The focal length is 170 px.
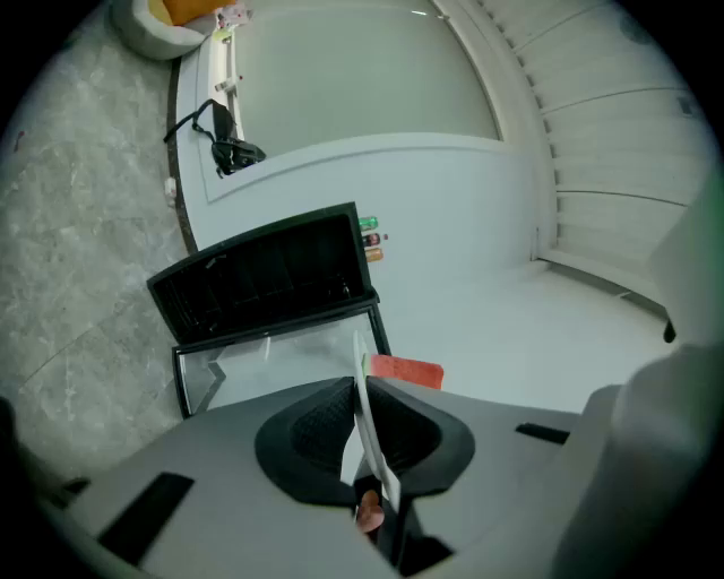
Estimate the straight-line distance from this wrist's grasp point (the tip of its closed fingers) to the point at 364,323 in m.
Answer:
0.541

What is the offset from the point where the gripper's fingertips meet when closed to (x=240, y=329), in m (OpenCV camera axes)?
(-0.515, 0.104, 0.505)

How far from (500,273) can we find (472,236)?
1.318 feet

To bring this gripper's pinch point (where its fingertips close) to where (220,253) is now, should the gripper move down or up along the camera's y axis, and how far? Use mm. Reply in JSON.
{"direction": "up", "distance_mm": 203}

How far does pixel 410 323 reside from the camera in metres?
0.928

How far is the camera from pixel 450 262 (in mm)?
1044

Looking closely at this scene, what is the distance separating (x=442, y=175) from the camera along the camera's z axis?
0.878m

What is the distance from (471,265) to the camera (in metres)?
1.075

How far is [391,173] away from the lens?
85.2 cm

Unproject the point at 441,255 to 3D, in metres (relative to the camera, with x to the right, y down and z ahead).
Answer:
(0.506, -0.236, 1.018)

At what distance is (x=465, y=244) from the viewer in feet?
3.358

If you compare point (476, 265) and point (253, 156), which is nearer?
point (253, 156)

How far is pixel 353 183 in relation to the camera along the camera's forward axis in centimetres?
85.1

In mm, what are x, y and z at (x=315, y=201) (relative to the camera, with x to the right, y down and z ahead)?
(-260, -497, 858)

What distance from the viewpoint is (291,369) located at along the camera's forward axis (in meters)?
0.817

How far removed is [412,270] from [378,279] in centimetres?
22.0

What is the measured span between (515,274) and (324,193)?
1.456 metres

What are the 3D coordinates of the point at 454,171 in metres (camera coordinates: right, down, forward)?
(0.583, -0.767, 0.874)

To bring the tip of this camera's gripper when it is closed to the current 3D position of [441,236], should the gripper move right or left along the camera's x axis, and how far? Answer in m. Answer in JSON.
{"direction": "right", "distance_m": 0.488}

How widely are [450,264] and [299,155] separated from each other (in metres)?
1.130

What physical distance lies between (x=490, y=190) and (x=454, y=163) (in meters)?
0.341

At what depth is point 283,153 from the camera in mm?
813

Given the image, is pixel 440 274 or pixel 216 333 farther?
pixel 440 274

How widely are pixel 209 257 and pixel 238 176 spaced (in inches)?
22.68

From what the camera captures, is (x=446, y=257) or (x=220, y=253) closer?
(x=220, y=253)
